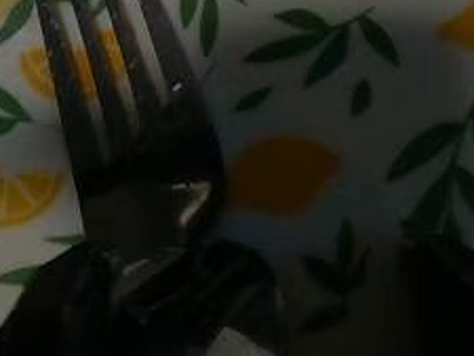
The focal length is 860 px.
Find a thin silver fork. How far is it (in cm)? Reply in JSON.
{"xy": [150, 178], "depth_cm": 11.9}
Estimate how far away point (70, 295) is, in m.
0.093
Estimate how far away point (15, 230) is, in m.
0.129
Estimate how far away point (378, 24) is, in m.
0.122
